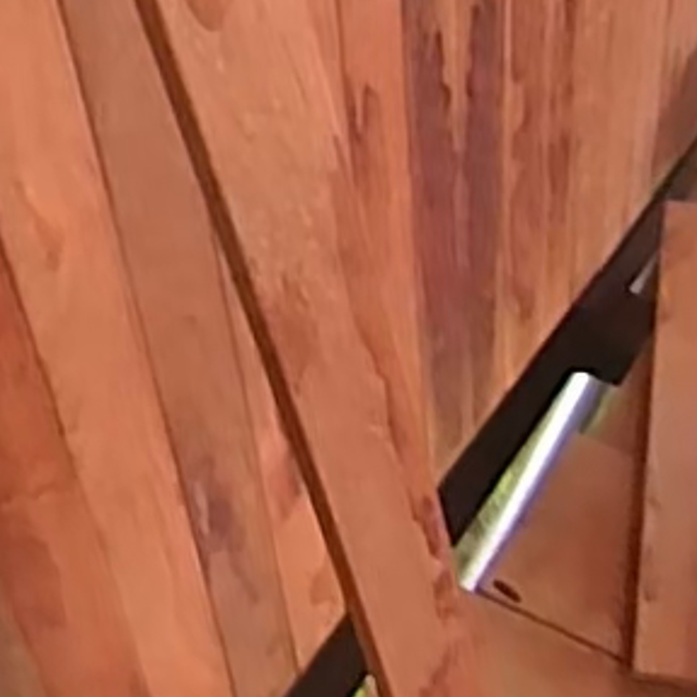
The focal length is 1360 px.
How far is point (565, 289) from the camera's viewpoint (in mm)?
1329

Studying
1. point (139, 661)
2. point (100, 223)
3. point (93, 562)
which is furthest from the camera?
point (139, 661)

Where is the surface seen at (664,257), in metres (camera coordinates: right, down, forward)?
(0.325, -0.093, 1.382)

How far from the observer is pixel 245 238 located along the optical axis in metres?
0.48

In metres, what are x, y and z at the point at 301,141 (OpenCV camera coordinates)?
(-0.017, -0.075, 0.493)

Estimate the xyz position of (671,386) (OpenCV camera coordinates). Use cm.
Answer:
(30.4, 3.6, 127.1)

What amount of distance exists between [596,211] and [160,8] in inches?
37.68

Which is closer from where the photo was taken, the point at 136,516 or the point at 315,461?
the point at 315,461

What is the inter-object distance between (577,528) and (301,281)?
71.5 centimetres

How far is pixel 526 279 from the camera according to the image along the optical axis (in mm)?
1224

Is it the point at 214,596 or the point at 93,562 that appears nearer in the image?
the point at 93,562

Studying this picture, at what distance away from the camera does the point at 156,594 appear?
0.85 metres

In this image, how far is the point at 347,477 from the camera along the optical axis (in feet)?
1.90

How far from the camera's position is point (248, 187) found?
47.5 cm

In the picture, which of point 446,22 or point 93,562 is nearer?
point 93,562

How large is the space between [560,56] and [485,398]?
316mm

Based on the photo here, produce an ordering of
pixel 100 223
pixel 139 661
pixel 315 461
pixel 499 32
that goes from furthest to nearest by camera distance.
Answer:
pixel 499 32, pixel 139 661, pixel 100 223, pixel 315 461

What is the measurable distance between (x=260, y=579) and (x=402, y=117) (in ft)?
1.11

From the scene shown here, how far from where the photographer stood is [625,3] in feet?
3.89

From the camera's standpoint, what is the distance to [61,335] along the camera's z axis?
0.68m

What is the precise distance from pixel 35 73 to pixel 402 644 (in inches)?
12.24

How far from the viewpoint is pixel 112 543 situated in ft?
2.57

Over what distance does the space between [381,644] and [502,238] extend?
1.795 ft
